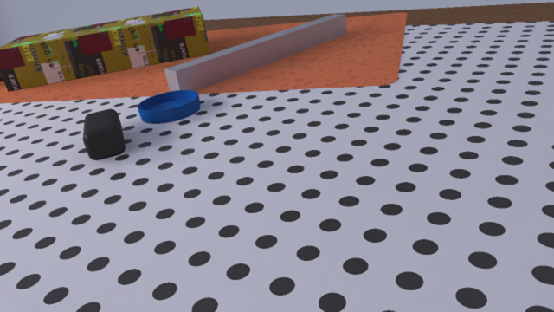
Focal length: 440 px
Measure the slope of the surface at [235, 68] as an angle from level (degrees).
90°
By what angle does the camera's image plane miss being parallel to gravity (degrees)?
26°
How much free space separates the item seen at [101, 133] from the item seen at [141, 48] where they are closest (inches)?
8.4 inches
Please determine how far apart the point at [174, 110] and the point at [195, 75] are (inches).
3.0 inches
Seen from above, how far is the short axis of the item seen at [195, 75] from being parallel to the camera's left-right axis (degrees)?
49°
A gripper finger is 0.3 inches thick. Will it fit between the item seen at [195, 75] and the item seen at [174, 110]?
Yes
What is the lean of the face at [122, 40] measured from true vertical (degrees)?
0°
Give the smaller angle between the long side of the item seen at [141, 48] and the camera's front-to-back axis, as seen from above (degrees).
82°
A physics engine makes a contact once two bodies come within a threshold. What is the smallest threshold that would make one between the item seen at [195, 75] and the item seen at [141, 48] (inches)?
3.9 inches
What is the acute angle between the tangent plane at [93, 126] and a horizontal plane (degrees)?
1°
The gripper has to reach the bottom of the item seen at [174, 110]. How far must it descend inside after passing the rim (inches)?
0.3 inches
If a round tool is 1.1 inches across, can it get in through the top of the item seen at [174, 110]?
Yes
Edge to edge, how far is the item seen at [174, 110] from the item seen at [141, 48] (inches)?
7.0 inches
